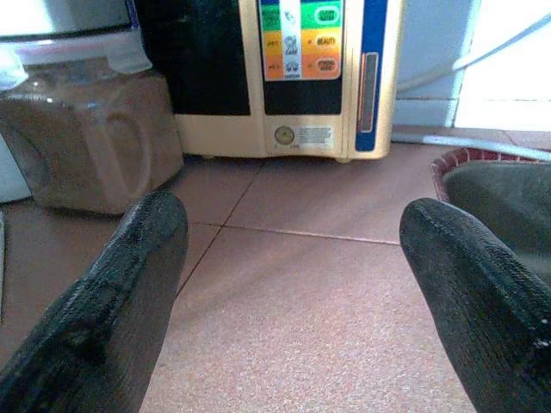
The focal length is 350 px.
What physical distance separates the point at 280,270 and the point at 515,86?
39.3cm

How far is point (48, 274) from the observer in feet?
0.831

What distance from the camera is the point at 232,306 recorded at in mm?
219

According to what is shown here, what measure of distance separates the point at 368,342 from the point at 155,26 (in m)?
0.313

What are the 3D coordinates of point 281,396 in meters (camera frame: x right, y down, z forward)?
(0.001, 0.093, 0.169)

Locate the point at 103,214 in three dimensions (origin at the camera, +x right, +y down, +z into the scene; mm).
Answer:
(-160, 8, 315)

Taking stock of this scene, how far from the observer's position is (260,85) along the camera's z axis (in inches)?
12.54

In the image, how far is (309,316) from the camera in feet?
0.688

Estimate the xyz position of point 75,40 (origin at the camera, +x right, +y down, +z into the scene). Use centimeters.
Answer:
(-14.5, -11.7, 24.6)

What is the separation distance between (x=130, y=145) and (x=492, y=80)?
425mm

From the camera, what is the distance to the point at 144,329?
0.227 feet

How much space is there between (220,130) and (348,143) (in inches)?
5.00

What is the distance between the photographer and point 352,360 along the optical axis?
0.602ft

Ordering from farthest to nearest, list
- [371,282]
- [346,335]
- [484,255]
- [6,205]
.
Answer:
1. [6,205]
2. [371,282]
3. [346,335]
4. [484,255]

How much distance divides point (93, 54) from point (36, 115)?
62 mm

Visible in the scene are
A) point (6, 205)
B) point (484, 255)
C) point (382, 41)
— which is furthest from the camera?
point (6, 205)

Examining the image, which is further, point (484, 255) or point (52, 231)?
point (52, 231)

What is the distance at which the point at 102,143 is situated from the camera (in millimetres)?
264

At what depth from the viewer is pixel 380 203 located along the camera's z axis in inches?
12.36

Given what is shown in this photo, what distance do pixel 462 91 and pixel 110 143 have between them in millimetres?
414

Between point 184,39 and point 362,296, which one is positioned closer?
point 362,296

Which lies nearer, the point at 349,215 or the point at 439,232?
the point at 439,232

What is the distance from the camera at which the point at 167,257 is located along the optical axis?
0.081 m
